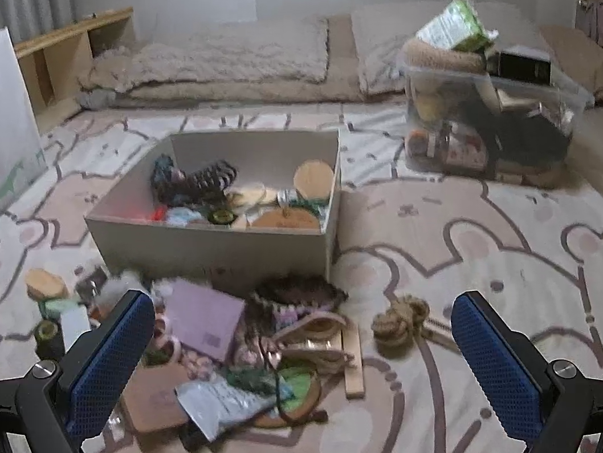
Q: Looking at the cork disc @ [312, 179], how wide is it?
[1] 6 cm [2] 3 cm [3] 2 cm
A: 1
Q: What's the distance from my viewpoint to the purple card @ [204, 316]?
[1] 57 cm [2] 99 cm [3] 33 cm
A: 3
